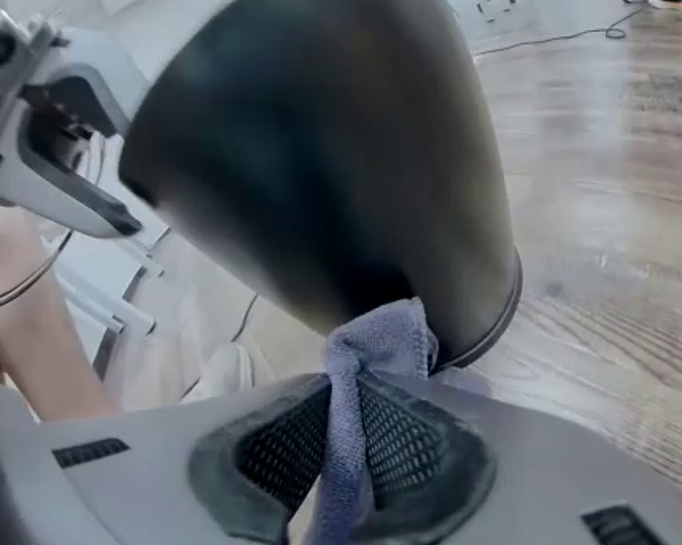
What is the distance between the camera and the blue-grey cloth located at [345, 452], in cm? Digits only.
10.0
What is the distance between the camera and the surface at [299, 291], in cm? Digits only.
11.4
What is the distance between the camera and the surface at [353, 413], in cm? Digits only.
10.2
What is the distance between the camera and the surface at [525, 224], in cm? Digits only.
21.9
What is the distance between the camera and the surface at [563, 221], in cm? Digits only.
19.1
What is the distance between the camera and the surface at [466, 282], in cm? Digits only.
12.8
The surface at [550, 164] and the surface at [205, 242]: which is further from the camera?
surface at [550, 164]
